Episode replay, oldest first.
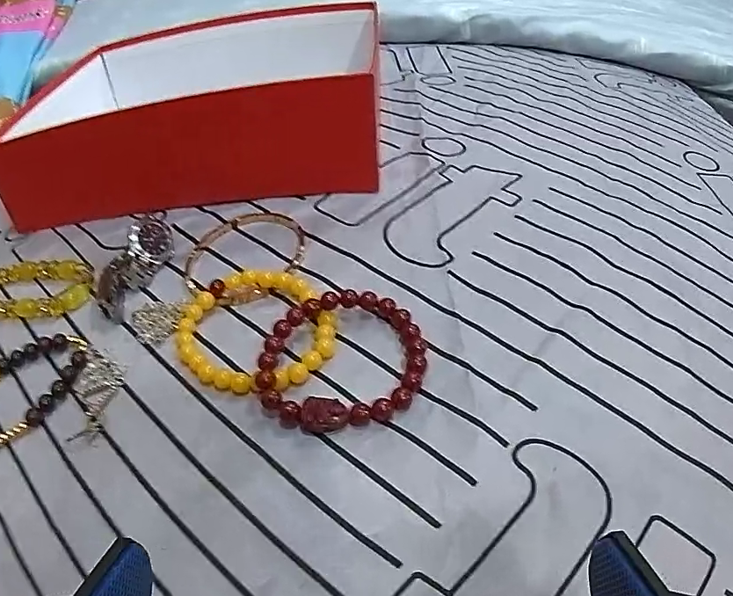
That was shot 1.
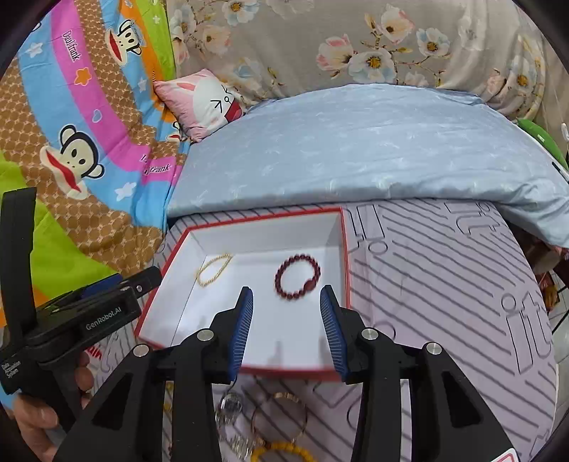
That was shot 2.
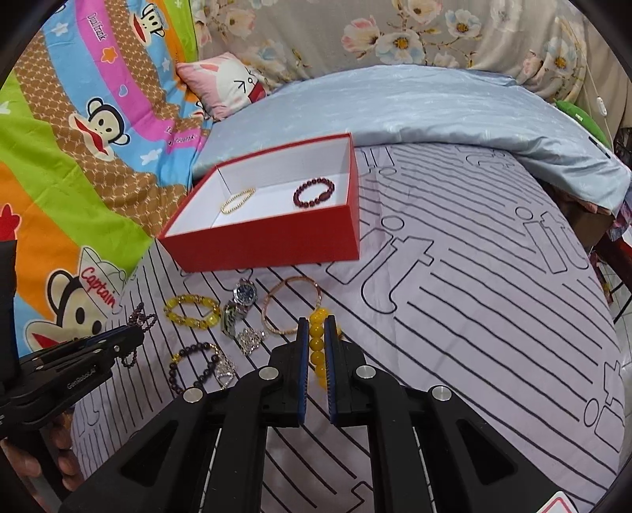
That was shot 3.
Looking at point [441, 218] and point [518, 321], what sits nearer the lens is point [518, 321].
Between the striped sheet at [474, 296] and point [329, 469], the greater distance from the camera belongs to the striped sheet at [474, 296].
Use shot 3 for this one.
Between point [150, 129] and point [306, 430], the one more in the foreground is point [306, 430].
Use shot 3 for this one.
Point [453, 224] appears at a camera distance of 23.5 centimetres.
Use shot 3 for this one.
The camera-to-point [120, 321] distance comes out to 26.8 centimetres.
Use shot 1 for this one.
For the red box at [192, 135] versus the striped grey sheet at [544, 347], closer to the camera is the striped grey sheet.
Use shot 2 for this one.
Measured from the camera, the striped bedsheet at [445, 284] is 20.7 centimetres away.
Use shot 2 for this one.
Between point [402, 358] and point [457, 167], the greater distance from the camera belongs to point [457, 167].
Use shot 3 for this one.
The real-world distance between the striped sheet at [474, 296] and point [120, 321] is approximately 43.8 centimetres.
